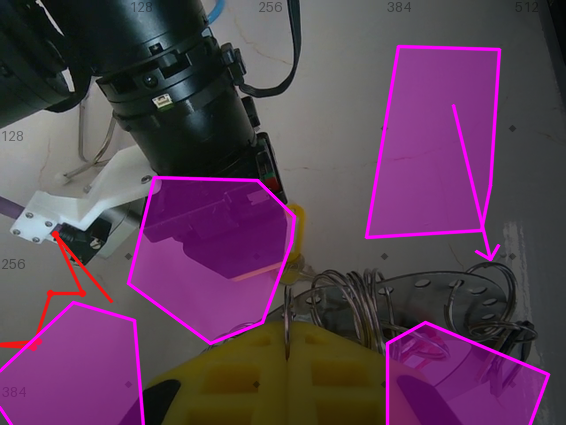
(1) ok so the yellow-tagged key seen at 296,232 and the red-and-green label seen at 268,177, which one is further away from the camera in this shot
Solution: The yellow-tagged key.
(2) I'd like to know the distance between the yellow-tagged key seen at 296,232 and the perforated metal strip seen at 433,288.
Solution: 14.8cm.
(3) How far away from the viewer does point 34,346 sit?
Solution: 26.1cm.
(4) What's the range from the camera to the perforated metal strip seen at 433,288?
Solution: 11.7cm.
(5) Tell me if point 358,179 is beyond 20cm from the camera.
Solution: Yes.
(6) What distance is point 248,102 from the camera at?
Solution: 18.2cm.
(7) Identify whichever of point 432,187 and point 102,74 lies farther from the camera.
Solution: Point 432,187.
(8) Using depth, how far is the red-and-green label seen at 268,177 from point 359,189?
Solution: 12.9cm.
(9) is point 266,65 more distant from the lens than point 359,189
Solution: Yes.
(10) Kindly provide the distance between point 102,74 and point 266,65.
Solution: 25.5cm.
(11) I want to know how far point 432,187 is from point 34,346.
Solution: 32.2cm.
